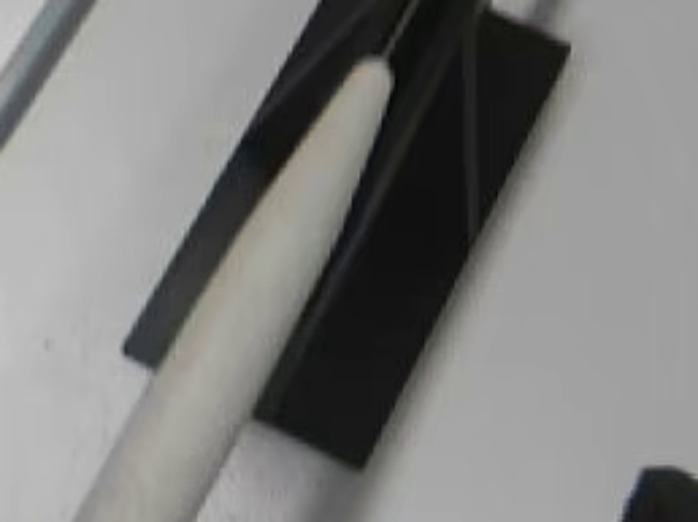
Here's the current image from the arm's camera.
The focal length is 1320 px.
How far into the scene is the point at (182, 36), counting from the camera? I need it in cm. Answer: 41.7 cm
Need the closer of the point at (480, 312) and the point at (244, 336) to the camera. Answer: The point at (244, 336)
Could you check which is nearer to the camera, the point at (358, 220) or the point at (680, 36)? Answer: The point at (358, 220)
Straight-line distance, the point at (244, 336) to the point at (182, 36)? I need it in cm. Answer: 19.9 cm
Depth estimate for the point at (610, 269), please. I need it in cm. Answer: 40.7 cm
